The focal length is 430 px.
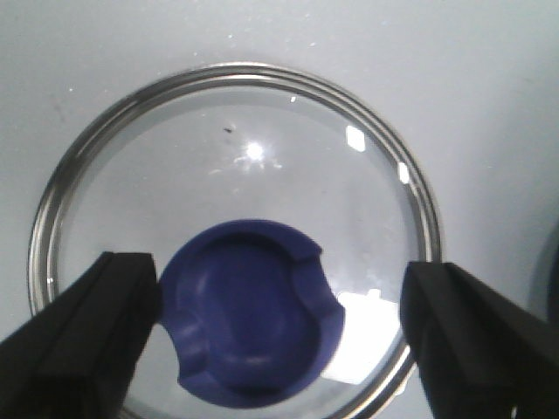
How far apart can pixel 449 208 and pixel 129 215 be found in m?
0.144

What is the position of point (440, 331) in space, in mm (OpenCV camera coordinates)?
(31, 27, 84)

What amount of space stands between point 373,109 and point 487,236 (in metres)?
0.082

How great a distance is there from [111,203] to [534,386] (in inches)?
6.41

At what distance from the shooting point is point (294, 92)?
0.618 feet

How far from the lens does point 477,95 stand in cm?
19.8

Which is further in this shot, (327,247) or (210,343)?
(327,247)

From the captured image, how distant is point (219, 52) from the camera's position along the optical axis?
0.183 metres

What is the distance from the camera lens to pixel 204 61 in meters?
0.183

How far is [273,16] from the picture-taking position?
0.607ft

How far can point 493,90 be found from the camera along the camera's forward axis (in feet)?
0.653

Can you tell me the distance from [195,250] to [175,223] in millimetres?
57

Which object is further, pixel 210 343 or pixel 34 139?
pixel 34 139

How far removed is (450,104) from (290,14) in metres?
0.083

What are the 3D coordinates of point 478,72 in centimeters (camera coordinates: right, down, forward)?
(9.1, -5.4, 19.8)

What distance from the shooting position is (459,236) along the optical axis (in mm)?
203

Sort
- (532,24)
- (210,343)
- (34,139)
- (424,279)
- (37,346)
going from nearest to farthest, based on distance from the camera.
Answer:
(37,346) < (424,279) < (210,343) < (34,139) < (532,24)

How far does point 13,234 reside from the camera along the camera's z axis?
18.0cm

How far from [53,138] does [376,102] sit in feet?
0.457

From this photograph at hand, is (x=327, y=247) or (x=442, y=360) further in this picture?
(x=327, y=247)

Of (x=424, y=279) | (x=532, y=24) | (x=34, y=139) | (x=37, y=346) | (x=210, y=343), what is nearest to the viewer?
(x=37, y=346)

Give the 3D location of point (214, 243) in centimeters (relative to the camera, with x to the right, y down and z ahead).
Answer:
(-2.1, 1.7, 13.5)

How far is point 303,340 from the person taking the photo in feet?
0.467
